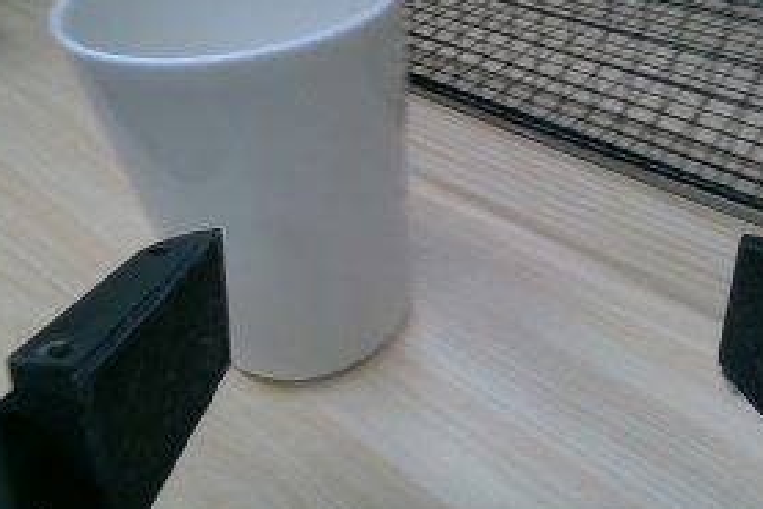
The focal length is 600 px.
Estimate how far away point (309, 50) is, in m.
0.104
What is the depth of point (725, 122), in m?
0.261
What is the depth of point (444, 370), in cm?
17.3
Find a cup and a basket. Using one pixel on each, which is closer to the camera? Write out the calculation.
Cup: at (232, 34), depth ≈ 15.9 cm
Basket: at (734, 37), depth ≈ 32.4 cm
Comparison: 15.9 < 32.4
Answer: cup
